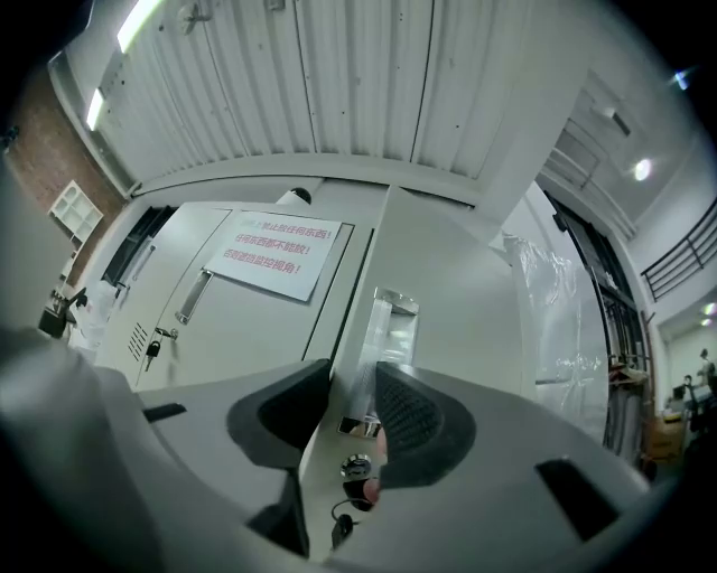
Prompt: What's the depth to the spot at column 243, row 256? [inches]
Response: ~9.9 in

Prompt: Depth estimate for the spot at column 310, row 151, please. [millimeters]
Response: ~1124 mm

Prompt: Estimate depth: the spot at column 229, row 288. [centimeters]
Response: ~22.5 cm

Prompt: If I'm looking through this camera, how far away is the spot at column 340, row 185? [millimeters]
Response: ~1114 mm

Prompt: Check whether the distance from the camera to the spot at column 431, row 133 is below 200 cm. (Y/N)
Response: Y

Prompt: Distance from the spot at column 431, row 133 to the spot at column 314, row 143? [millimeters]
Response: ~848 mm

